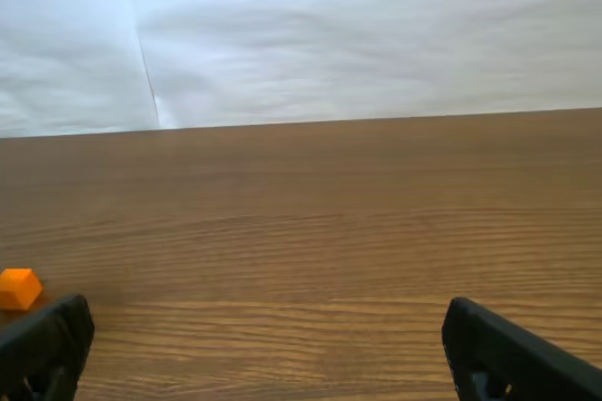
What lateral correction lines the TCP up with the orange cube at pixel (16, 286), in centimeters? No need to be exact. Close to 23 cm left.
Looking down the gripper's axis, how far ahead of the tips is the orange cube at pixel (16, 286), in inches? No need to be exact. I'd say 7 in.
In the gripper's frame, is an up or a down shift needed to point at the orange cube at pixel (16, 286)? Move the gripper down.
